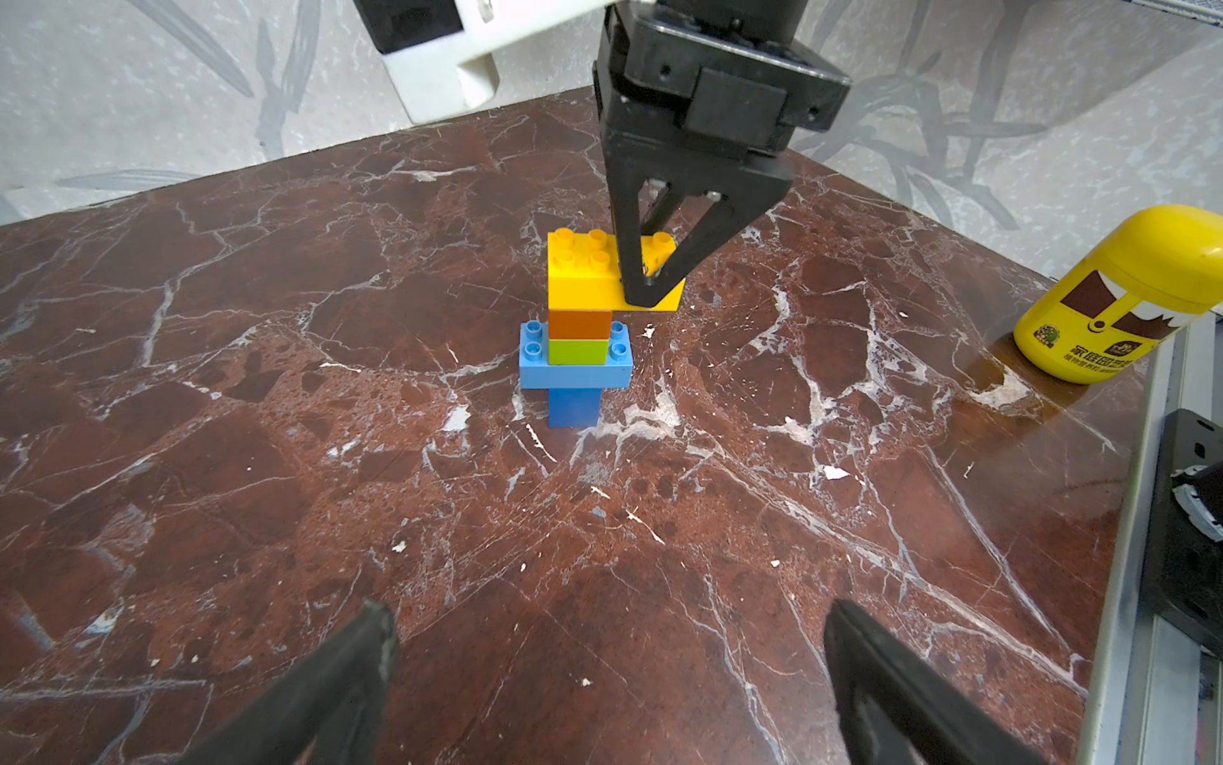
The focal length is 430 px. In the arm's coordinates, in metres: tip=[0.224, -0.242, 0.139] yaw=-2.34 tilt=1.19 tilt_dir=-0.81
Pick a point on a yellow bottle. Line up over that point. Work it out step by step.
Yellow bottle: at (1118, 298)
Going straight down, the gripper lands at: (578, 703)
Offset right in the picture ≈ 0.376 m
Offset up in the picture ≈ 0.222 m
Picture right, in the arm's axes = (cos(yaw), sin(yaw)) = (cos(-2.34), sin(-2.34)) = (-0.696, -0.718)
Picture up, in the arm's axes = (-sin(yaw), cos(yaw)) = (0.718, -0.696)
Move = offset right × picture right + offset up × picture up = 0.376 × (-0.696, -0.718) + 0.222 × (0.718, -0.696) = (-0.102, -0.424) m
Goal = tip + move = (0.224, -0.242) + (-0.102, -0.424) = (0.122, -0.666) m
Length of the move = √((-0.102)² + (-0.424)²) = 0.436 m
Lined up already (within 0.02 m)? 0.436 ≥ 0.02, so no
